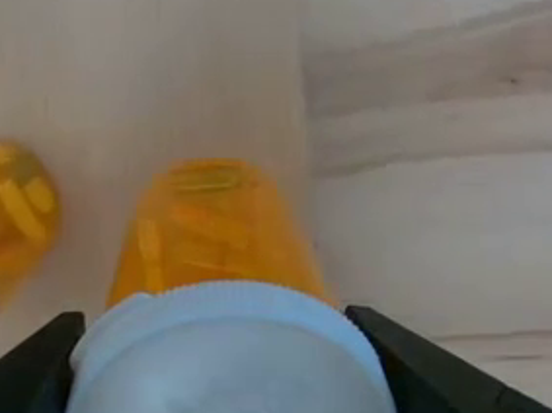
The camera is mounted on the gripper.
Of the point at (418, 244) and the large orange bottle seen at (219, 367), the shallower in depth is the large orange bottle seen at (219, 367).
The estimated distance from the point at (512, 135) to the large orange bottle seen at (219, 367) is 16.5 cm.
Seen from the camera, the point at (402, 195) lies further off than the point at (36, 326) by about 4.9 cm.
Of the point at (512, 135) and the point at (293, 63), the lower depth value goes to the point at (293, 63).
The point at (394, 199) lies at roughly 21.8 cm from the camera.
